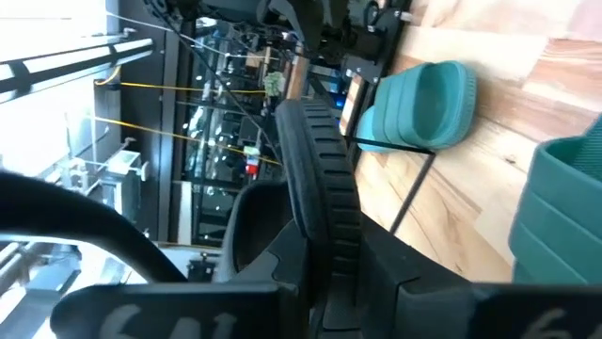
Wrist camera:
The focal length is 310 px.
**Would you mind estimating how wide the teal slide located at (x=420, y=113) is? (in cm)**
9.6

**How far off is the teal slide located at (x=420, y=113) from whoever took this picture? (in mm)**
349

